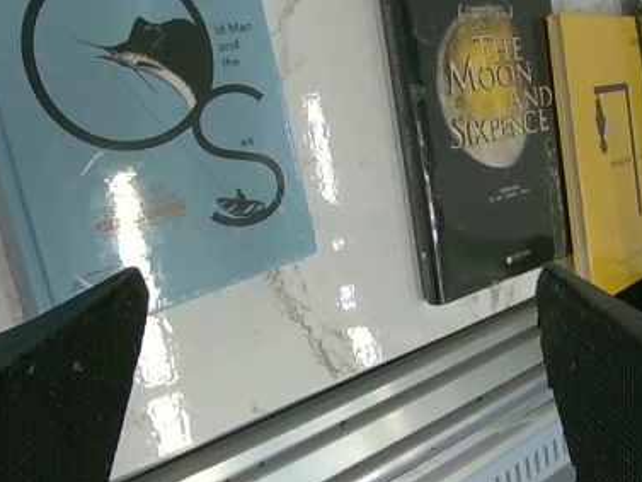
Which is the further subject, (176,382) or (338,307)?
(338,307)

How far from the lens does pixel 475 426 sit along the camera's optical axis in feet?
1.549

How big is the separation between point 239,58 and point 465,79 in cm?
16.0

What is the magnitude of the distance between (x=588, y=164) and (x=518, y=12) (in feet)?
0.403

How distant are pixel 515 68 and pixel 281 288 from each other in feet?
0.742

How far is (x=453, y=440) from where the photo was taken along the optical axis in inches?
18.15

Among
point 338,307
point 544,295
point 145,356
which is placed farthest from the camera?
point 338,307

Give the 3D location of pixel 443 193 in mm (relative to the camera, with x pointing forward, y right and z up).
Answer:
(421, 78, 30)

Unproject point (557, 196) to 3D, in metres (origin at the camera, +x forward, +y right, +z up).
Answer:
(0.485, 0.175, 0.033)

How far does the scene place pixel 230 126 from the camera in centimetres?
34.4

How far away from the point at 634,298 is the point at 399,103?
0.959 ft

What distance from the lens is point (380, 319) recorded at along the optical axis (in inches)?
16.61

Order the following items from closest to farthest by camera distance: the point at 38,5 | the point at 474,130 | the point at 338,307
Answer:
1. the point at 38,5
2. the point at 338,307
3. the point at 474,130

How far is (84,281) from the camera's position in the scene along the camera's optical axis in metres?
0.310

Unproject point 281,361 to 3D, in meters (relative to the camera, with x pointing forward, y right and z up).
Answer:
(0.385, -0.022, -0.068)

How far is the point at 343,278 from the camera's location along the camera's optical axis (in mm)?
405

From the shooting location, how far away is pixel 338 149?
39.8 cm

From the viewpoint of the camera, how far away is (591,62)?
1.591ft

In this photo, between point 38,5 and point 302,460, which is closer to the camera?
point 38,5

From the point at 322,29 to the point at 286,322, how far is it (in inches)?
6.77

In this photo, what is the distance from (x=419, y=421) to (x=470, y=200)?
0.149 meters

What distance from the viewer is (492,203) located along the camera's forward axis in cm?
44.5

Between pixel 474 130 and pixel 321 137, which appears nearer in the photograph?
pixel 321 137
